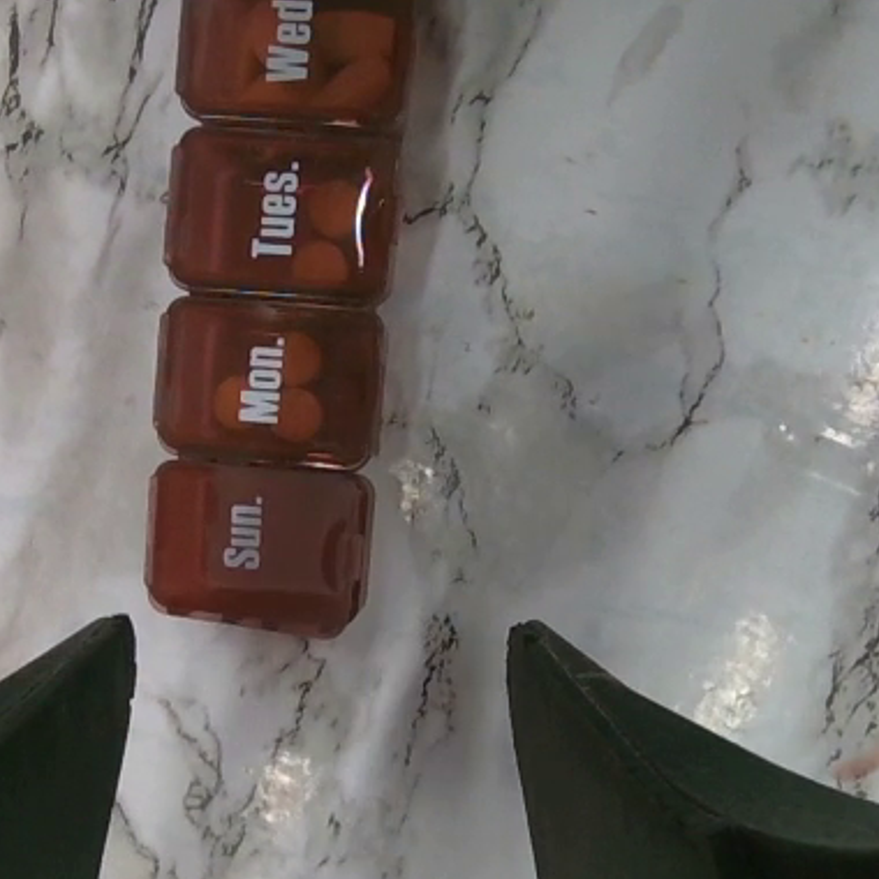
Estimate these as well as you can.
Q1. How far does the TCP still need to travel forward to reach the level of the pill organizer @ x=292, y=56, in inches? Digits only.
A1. 3.1

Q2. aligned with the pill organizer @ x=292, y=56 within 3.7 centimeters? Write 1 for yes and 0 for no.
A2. 0

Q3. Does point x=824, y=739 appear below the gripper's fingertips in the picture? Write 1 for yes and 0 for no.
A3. 1

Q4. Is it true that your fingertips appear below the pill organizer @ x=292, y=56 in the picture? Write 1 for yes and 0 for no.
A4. 1

